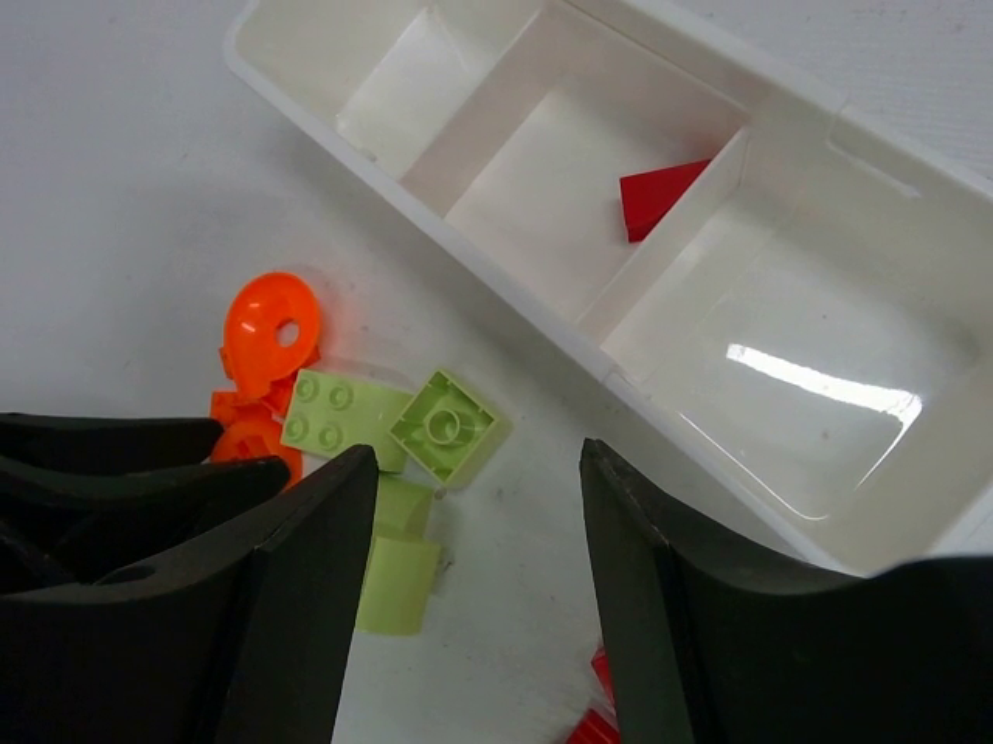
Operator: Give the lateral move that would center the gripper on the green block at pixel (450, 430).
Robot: left: 12 mm
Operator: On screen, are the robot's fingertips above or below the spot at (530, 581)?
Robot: above
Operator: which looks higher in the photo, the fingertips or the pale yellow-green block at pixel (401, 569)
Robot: the fingertips
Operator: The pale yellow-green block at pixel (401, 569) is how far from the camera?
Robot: roughly 206 mm
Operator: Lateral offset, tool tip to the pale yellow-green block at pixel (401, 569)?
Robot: left: 28 mm
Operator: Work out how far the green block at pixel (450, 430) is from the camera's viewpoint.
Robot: roughly 223 mm
